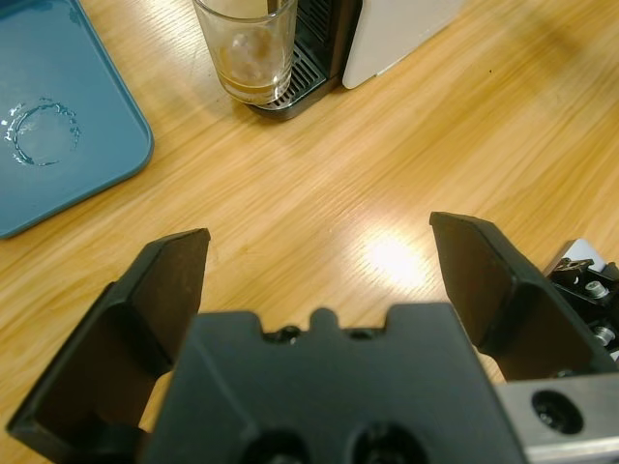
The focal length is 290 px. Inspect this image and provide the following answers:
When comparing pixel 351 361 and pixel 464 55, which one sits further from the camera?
pixel 464 55

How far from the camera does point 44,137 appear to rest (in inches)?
9.73

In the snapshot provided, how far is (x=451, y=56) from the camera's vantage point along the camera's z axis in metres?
0.33

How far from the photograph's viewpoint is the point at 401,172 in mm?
291

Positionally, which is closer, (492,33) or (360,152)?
(360,152)

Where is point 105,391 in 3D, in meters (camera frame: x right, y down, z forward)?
(-0.050, 0.033, 0.067)

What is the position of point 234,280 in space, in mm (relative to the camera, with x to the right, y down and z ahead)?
(-71, 26, 251)

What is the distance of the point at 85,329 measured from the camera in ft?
0.21

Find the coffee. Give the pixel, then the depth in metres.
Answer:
(250, 89), 0.236 metres

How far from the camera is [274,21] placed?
18.2cm

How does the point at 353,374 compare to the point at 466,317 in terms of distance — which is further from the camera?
the point at 466,317

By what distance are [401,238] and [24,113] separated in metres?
0.36

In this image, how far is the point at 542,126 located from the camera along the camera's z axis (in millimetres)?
326

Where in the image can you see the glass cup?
(246, 48)

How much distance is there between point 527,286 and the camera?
0.07m

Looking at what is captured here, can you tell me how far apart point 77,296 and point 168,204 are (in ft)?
0.34

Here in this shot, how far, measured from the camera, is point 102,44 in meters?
0.26

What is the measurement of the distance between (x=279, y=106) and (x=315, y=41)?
6.2 centimetres
